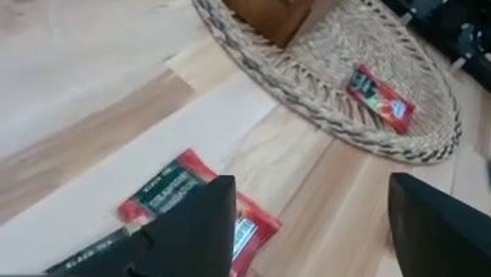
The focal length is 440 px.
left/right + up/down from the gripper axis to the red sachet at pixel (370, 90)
Right by 0.087 m; down by 0.072 m.

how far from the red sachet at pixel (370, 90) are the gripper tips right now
0.360 m.

